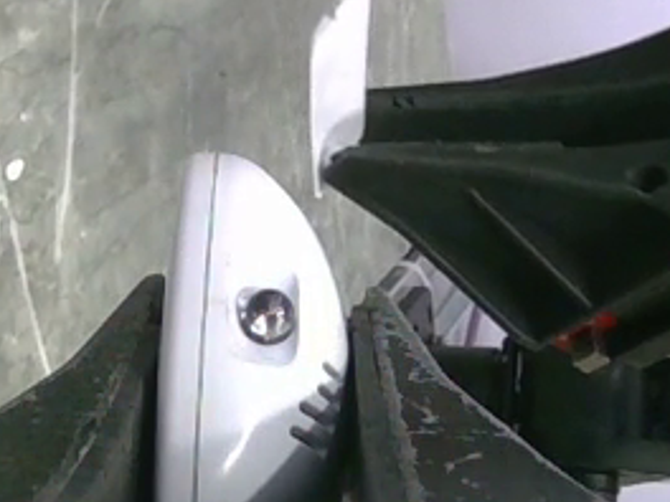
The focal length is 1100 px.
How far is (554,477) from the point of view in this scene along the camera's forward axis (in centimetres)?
8.8

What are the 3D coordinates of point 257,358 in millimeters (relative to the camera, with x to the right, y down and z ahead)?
(-8, 11, 112)

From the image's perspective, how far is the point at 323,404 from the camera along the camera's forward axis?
11.4 cm

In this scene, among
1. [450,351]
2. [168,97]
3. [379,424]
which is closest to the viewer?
[379,424]

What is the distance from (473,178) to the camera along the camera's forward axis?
0.925ft

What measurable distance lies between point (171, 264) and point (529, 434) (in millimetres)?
427

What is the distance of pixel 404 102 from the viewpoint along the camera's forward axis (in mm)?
294

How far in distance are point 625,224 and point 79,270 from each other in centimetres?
16.0

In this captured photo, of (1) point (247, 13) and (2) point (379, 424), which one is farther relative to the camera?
(1) point (247, 13)

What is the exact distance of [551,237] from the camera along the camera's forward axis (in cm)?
29.0

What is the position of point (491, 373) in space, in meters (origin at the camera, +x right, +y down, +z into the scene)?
(0.076, 0.059, 0.544)

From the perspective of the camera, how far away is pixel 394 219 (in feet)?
0.966

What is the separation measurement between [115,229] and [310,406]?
0.816 feet

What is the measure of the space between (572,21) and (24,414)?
71.3 cm

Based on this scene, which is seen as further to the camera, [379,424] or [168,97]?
[168,97]

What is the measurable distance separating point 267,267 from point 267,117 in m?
0.357

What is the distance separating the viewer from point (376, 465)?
0.294ft

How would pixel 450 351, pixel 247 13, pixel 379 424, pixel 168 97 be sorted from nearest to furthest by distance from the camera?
pixel 379 424 → pixel 168 97 → pixel 247 13 → pixel 450 351

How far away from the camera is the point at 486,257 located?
11.81 inches

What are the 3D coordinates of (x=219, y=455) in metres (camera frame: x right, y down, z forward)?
(-0.011, 0.020, 0.109)

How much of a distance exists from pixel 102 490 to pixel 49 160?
0.799ft

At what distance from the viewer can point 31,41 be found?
1.015ft
